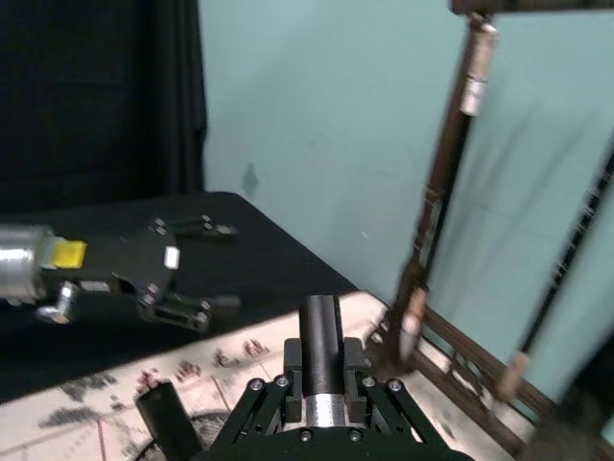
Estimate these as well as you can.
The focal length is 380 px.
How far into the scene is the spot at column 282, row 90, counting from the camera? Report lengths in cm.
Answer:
63.0 cm.
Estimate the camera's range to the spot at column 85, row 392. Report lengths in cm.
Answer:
34.2 cm.
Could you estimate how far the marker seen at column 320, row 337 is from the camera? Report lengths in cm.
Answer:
16.1 cm.
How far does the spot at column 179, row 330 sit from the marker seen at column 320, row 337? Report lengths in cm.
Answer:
31.3 cm.
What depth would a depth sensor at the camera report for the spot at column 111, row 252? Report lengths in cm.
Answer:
30.5 cm.
